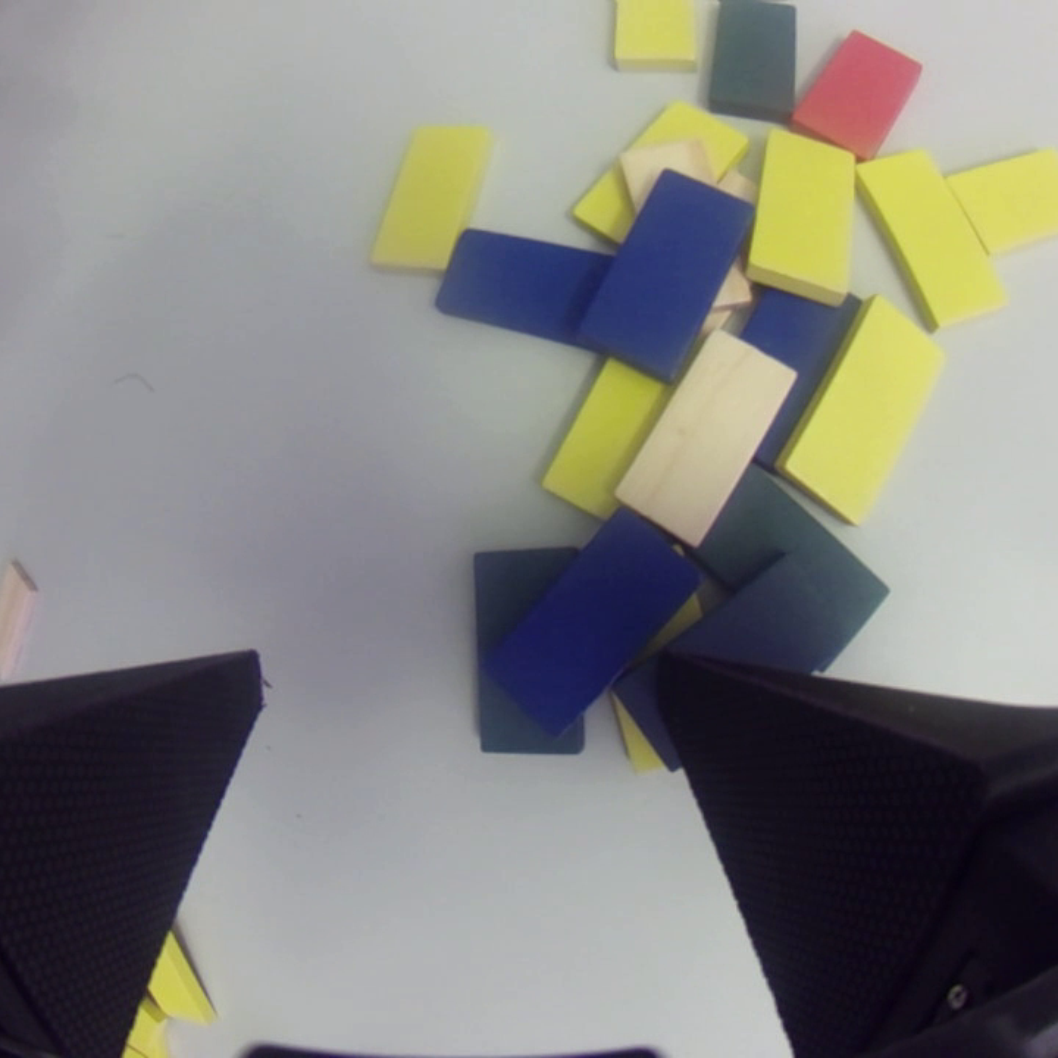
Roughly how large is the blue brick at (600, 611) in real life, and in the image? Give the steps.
Real size ≈ 4.3 cm
Edges: (520, 705), (667, 535)
Size in the image = sqrt((667 - 520)^2 + (705 - 535)^2) = 225 px
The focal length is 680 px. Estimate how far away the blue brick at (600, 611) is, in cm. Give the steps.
Depth = focal length * real size / size in the image = 680 * 4.3 / 225 = 13.0 cm
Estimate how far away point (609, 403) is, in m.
0.13
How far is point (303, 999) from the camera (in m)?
0.14
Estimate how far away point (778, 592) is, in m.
0.11
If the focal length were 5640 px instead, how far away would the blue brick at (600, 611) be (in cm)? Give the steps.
Depth = focal length * real size / size in the image = 5640 * 4.3 / 225 = 107.8 cm
